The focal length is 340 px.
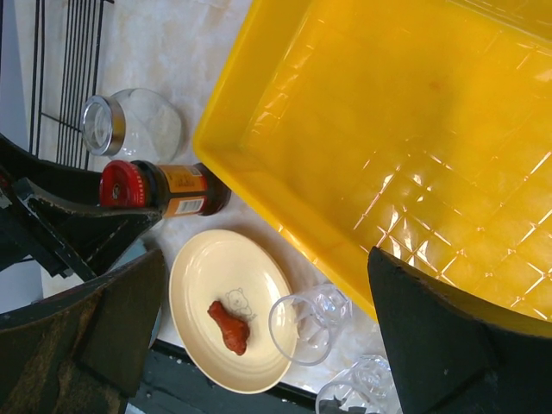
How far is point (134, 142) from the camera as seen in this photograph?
0.40m

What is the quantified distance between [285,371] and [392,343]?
28.0 cm

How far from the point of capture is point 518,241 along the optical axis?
0.26m

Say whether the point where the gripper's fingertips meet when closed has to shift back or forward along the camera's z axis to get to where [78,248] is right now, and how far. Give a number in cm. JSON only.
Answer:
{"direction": "forward", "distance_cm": 11.8}

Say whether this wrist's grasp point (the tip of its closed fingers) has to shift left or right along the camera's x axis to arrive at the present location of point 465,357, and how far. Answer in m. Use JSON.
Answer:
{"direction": "right", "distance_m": 0.046}

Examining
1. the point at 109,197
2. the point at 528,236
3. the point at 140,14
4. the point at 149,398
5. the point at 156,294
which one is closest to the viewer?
the point at 156,294

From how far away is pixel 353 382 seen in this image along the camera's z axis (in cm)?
34.7

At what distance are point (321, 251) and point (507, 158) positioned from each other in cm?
16.4

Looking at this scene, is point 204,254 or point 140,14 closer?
point 204,254

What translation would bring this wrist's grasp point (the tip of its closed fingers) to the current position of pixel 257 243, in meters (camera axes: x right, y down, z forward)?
(-0.018, 0.020, 0.255)

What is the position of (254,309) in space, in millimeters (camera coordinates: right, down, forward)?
(-26, 120, 408)

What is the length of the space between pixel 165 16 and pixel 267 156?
0.851ft

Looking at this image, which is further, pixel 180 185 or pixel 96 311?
pixel 180 185

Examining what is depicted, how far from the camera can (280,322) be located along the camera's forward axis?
14.88 inches

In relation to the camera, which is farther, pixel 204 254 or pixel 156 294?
pixel 204 254

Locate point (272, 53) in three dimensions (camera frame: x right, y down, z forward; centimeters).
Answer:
(-0.3, -16.0, 34.5)

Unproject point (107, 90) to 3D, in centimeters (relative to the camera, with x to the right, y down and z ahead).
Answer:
(-27.4, -19.3, 54.4)

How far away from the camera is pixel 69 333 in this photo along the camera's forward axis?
0.08 m

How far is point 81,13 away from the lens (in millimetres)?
559

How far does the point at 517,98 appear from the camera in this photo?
0.25 metres

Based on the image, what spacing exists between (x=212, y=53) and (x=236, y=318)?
329mm

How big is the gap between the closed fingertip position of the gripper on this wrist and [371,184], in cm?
20.2

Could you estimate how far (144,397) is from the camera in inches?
21.70

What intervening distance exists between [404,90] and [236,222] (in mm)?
236

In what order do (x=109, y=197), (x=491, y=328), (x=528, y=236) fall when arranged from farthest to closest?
(x=109, y=197) → (x=528, y=236) → (x=491, y=328)

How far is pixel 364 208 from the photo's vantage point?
32.7 cm

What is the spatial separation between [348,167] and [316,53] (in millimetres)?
120
